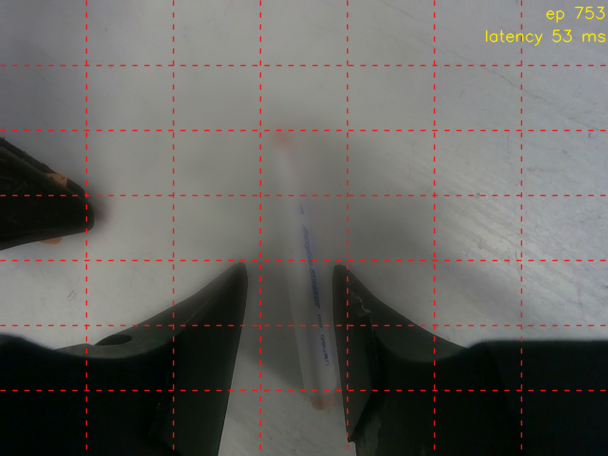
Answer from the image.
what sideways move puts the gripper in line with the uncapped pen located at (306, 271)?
right by 0.7 cm

